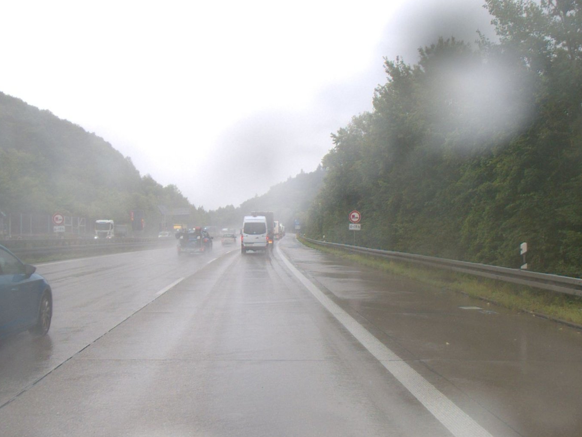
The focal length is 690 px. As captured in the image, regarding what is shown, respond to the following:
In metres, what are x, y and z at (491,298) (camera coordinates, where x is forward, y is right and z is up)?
(15.68, 4.49, -1.71)

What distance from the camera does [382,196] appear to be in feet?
164

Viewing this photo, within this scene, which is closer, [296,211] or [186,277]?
[186,277]

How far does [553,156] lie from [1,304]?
21.7 m

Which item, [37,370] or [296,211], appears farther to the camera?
[296,211]

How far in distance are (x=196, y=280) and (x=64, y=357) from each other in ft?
42.2

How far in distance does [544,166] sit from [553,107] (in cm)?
269

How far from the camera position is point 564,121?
72.9 feet

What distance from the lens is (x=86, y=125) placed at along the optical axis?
4400cm

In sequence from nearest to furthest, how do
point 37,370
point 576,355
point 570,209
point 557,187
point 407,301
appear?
point 37,370, point 576,355, point 570,209, point 557,187, point 407,301

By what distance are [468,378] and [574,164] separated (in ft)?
53.7

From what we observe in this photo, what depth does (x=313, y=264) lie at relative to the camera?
146 ft

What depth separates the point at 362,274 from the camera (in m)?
44.6

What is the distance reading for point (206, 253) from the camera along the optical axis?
42.8 m

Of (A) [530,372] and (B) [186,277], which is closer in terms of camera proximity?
(A) [530,372]

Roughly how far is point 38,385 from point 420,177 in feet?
122

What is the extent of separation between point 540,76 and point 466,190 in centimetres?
926

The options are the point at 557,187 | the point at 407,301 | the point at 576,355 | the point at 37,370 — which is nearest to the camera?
the point at 37,370

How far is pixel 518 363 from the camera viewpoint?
814cm

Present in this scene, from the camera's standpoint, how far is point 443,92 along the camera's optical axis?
3487 centimetres

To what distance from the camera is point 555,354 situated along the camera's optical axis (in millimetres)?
8732

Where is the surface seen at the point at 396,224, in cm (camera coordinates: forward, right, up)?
(4733, 715, -38)

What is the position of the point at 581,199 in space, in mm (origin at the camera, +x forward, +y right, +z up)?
(20931, 8624, 532)
